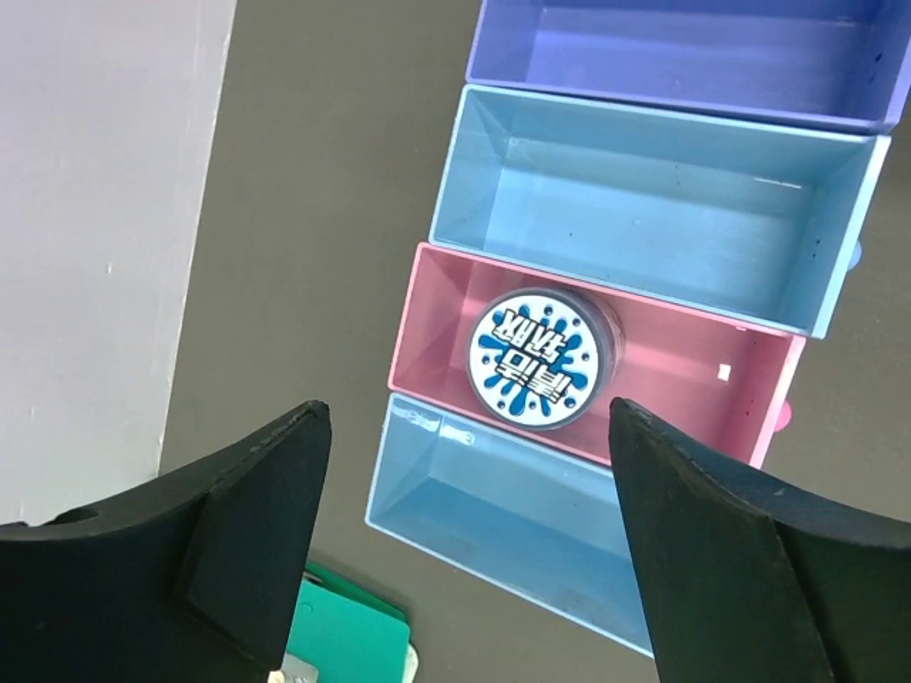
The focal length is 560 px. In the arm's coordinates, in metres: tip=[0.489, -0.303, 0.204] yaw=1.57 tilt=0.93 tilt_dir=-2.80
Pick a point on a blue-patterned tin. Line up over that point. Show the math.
Blue-patterned tin: pixel (541, 359)
Going straight down, the gripper lands at: (564, 382)
Error right in the picture: about -0.010 m
Error up in the picture: about 0.010 m
Picture right, in the arm's axes = (cos(yaw), sin(yaw)) = (cos(1.57), sin(1.57)) = (0.001, 1.000)
Picture up, in the arm's axes = (-sin(yaw), cos(yaw)) = (-1.000, 0.001)
Move = error right * picture right + error up * picture up = -0.010 * (0.001, 1.000) + 0.010 * (-1.000, 0.001) = (-0.010, -0.010) m
Target = tip + move = (0.489, -0.303) + (-0.010, -0.010) = (0.479, -0.313) m
Length of the move = sqrt((-0.010)^2 + (-0.010)^2) = 0.014 m
Lined up to begin with (within 0.02 m)? 0.014 < 0.02, so yes
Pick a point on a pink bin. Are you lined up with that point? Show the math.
Pink bin: pixel (683, 374)
Going straight down, the gripper lands at: (564, 382)
Error right in the picture: about 0.044 m
Error up in the picture: about -0.001 m
Picture right, in the arm's axes = (cos(yaw), sin(yaw)) = (cos(1.57), sin(1.57)) = (0.001, 1.000)
Picture up, in the arm's axes = (-sin(yaw), cos(yaw)) = (-1.000, 0.001)
Move = error right * picture right + error up * picture up = 0.044 * (0.001, 1.000) + (-0.001) * (-1.000, 0.001) = (0.001, 0.044) m
Target = tip + move = (0.489, -0.303) + (0.001, 0.044) = (0.490, -0.259) m
Length of the move = sqrt(0.001^2 + 0.044^2) = 0.044 m
Lined up (within 0.02 m)? 0.044 >= 0.02, so no
